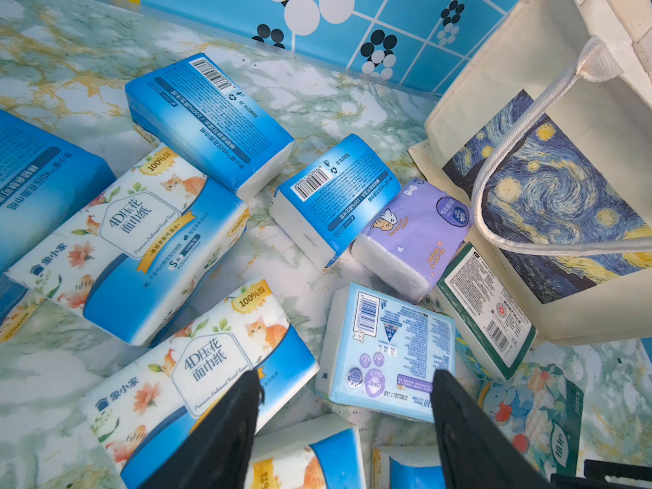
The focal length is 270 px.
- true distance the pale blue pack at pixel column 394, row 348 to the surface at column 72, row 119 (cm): 39.3
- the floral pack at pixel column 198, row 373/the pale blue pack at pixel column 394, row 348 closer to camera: floral pack
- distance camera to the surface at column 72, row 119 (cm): 28.8
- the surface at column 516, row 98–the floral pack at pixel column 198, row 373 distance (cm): 39.1
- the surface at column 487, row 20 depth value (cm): 45.3
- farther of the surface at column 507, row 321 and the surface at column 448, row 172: surface at column 448, row 172
